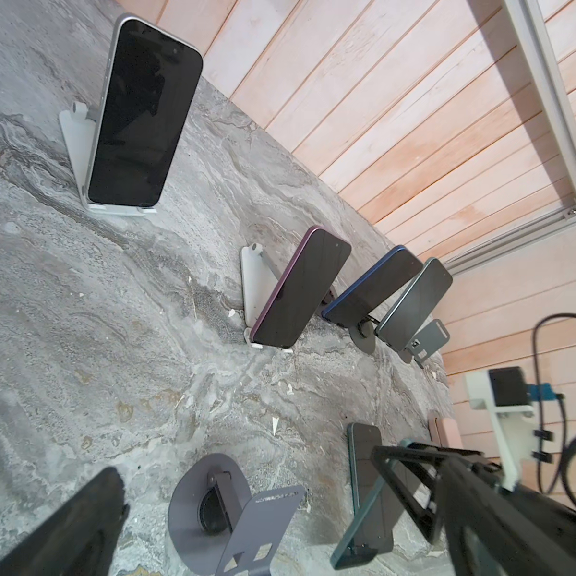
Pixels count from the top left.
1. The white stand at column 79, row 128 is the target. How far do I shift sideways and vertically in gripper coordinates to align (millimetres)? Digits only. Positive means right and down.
-200, -84
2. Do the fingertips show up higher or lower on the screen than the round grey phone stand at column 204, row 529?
higher
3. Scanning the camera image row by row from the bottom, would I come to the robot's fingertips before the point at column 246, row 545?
no
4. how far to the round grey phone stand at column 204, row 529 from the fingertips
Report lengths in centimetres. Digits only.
24.2
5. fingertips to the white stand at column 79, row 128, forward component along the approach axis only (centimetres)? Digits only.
31.0
